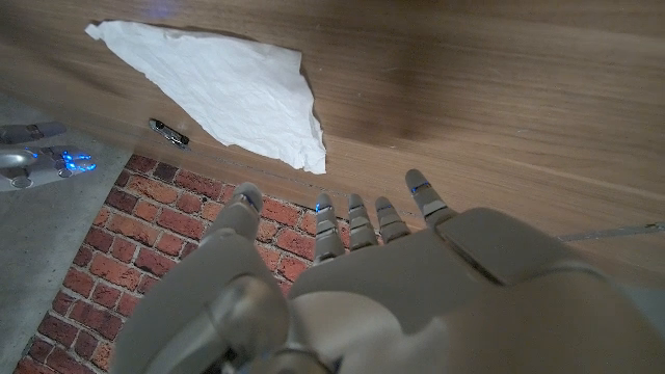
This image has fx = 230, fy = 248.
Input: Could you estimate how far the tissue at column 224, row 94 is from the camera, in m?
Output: Approximately 0.238 m.
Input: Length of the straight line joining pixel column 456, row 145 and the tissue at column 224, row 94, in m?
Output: Approximately 0.227 m.
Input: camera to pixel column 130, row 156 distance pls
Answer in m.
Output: Its depth is about 0.882 m.
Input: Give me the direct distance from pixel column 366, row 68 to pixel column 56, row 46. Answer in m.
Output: About 0.366 m.
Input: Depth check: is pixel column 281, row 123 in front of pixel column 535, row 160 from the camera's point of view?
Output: no
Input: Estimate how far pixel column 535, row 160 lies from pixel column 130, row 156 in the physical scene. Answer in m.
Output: Somewhere around 1.158 m.
